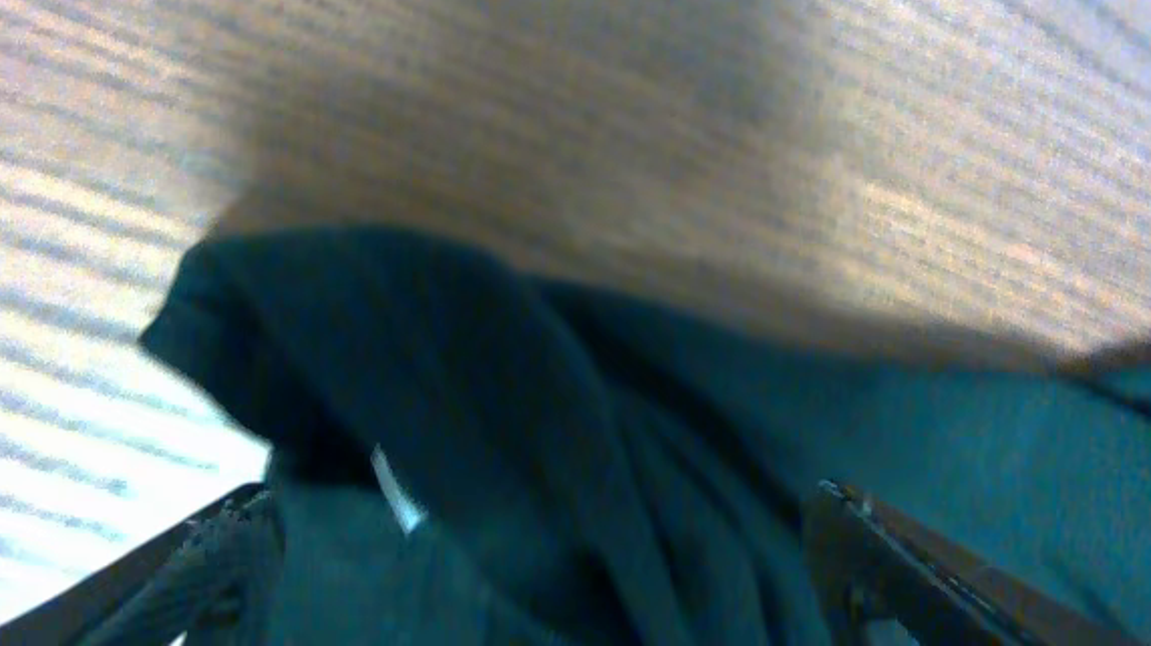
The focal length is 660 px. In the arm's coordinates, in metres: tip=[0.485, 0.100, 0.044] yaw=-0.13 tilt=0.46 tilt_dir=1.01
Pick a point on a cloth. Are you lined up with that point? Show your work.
Cloth: at (610, 437)
Going straight down, the gripper lands at: (501, 439)
Error right in the image ≈ 0.023 m
Error up in the image ≈ -0.001 m
Image right, in the arm's axes = (cos(yaw), sin(yaw)) = (cos(-0.13), sin(-0.13)) = (0.992, -0.130)
Image up, in the arm's axes = (-sin(yaw), cos(yaw)) = (0.130, 0.992)
Move = error right × image right + error up × image up = 0.023 × (0.992, -0.130) + (-0.001) × (0.130, 0.992) = (0.023, -0.004) m
New position = tip + move = (0.485, 0.100) + (0.023, -0.004) = (0.508, 0.096) m
Distance to move = √(0.023² + (-0.004)²) = 0.023 m
Lined up (within 0.02 m)? 0.023 ≥ 0.02, so no
